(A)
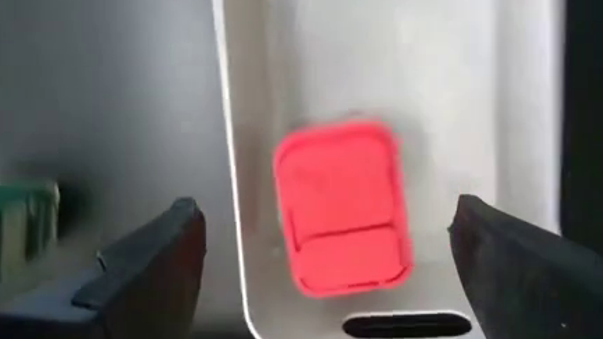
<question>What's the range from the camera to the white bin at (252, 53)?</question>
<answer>About 0.24 m</answer>
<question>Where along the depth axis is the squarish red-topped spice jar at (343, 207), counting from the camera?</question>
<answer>About 0.17 m</answer>
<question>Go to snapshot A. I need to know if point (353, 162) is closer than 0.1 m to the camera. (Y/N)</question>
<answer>N</answer>
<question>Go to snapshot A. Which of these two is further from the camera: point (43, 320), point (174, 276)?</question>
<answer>Point (174, 276)</answer>
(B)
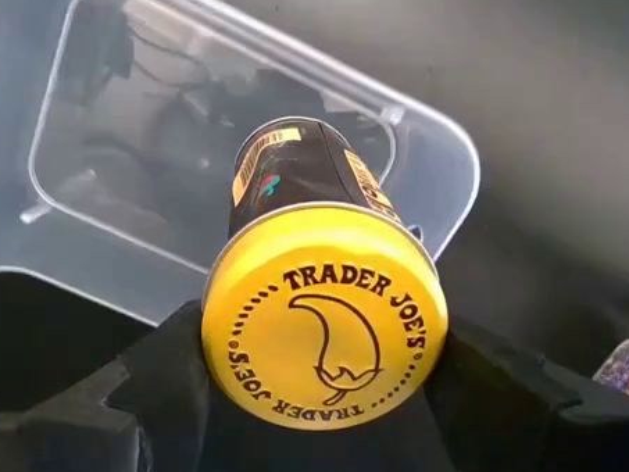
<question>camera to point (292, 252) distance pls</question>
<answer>About 0.08 m</answer>
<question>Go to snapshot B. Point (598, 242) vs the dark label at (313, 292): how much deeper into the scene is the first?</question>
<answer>About 0.18 m</answer>
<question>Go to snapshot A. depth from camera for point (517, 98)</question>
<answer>About 0.23 m</answer>
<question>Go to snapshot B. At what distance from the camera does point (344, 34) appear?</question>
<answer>About 0.22 m</answer>
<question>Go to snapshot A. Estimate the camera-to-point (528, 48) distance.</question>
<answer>About 0.22 m</answer>
